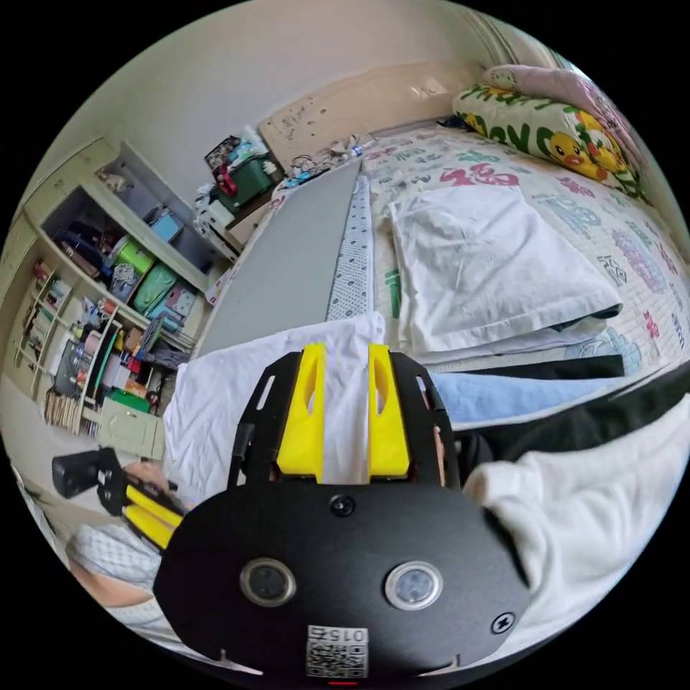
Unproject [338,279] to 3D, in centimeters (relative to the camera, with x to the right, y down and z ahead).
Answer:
(-1.9, -14.8, 41.2)

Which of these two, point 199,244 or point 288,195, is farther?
point 199,244

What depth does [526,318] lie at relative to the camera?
17.9 centimetres

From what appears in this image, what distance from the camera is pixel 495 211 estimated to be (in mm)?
267

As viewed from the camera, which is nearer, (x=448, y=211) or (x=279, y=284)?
(x=448, y=211)

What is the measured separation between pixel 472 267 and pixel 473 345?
12.5 centimetres

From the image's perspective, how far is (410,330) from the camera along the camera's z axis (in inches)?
11.05

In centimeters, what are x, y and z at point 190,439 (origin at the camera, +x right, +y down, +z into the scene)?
(-37.0, 20.9, 36.6)

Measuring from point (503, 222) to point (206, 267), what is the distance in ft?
10.590

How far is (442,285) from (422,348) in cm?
11.0

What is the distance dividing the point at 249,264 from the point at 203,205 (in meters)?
1.536

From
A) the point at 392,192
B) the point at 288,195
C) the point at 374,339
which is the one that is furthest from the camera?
the point at 288,195

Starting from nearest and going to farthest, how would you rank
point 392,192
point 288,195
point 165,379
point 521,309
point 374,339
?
point 521,309, point 374,339, point 392,192, point 288,195, point 165,379

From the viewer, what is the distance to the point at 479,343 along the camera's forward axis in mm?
217

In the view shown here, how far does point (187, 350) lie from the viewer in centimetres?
179.6

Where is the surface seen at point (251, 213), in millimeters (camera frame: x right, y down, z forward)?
(-813, -1158, 1387)

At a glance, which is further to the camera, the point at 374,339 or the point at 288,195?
the point at 288,195

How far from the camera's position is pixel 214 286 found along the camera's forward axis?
183.8 cm

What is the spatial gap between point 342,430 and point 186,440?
0.415m

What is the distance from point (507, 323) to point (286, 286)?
1.555 feet

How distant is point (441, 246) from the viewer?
0.302m

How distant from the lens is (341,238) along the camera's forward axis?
48.8cm

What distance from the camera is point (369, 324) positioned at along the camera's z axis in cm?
31.4
